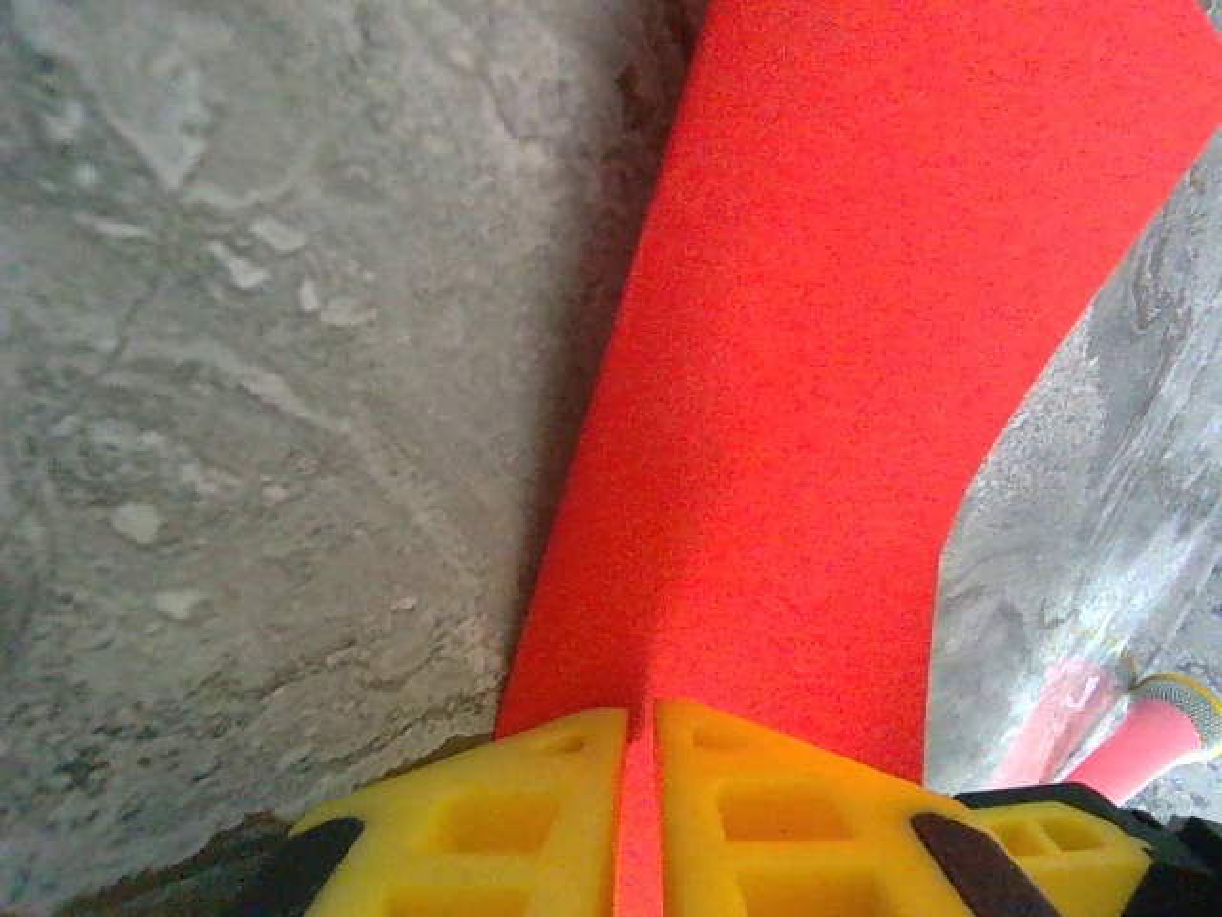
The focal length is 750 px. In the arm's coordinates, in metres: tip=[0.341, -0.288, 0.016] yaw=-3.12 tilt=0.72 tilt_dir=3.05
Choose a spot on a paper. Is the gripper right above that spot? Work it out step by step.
Paper: at (823, 383)
Spot straight below the gripper: (623, 734)
Error right in the image: about 0.031 m
Error up in the image: about 0.039 m
Image right, in the arm's axes = (cos(yaw), sin(yaw)) = (cos(-3.12), sin(-3.12)) = (-1.000, -0.022)
Image up, in the arm's axes = (-sin(yaw), cos(yaw)) = (0.022, -1.000)
Move = error right * image right + error up * image up = 0.031 * (-1.000, -0.022) + 0.039 * (0.022, -1.000) = (-0.030, -0.040) m
Goal = tip + move = (0.341, -0.288) + (-0.030, -0.040) = (0.311, -0.328) m
Length of the move = sqrt((-0.030)^2 + (-0.040)^2) = 0.050 m
Lined up (within 0.02 m)? 0.050 >= 0.02, so no
